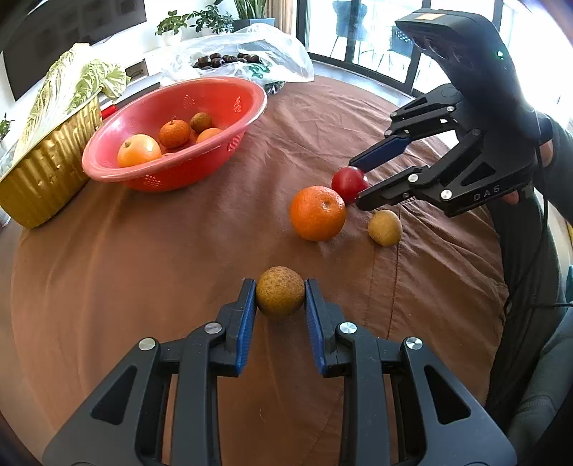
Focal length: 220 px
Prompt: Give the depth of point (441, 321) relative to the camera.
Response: roughly 12.1 centimeters

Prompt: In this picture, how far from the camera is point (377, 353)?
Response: roughly 6.3 centimeters

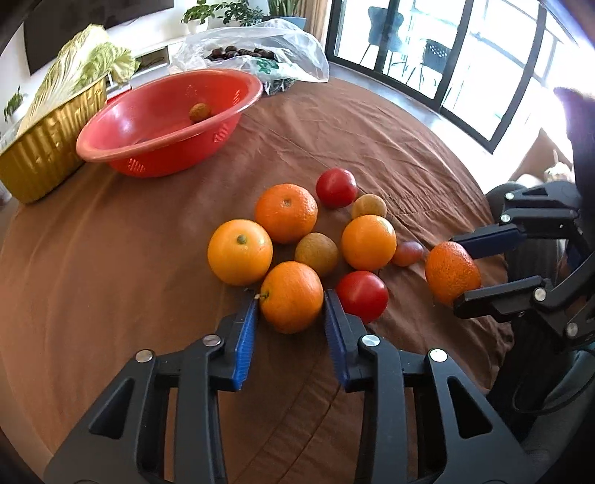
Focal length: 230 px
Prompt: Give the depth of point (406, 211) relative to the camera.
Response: roughly 18.1 centimeters

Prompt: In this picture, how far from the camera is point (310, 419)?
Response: roughly 9.5 centimeters

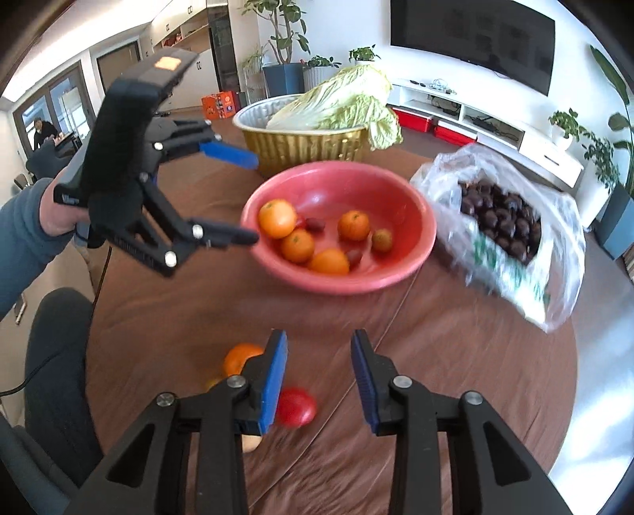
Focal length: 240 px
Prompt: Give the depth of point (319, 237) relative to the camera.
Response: roughly 28.7 centimeters

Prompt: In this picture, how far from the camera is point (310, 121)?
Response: roughly 29.3 centimeters

